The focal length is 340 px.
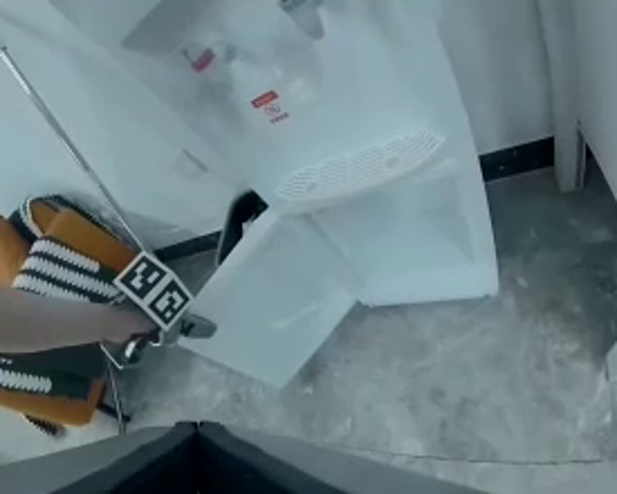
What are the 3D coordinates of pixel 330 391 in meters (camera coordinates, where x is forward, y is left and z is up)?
(0.773, -0.063, -0.333)

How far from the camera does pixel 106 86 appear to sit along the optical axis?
2.124ft

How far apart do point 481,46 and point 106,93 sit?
0.78 m

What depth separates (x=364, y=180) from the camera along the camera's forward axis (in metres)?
0.43

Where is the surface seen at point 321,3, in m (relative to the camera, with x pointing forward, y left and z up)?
(0.293, -0.025, 0.228)

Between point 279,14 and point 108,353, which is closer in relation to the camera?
point 279,14

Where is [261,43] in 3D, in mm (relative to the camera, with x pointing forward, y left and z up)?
(334, 39, 217)

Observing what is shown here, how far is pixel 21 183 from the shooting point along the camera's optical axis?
94.9cm

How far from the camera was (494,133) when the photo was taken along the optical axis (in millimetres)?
724

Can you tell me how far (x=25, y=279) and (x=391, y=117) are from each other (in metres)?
1.04

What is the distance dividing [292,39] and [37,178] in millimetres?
1116

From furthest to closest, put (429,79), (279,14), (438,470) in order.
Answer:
(438,470) → (429,79) → (279,14)

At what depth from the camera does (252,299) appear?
0.63 meters

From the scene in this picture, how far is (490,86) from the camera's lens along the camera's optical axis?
2.065ft

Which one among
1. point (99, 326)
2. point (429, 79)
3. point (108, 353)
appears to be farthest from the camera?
point (108, 353)

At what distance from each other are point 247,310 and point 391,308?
358 millimetres

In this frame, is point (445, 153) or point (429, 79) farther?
point (445, 153)

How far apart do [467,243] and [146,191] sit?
891 millimetres

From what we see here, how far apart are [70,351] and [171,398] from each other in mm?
367

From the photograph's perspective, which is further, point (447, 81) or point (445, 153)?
point (445, 153)

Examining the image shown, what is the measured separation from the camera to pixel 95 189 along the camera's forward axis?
0.98 meters

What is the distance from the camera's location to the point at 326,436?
0.72 meters

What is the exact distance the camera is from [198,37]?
308 millimetres
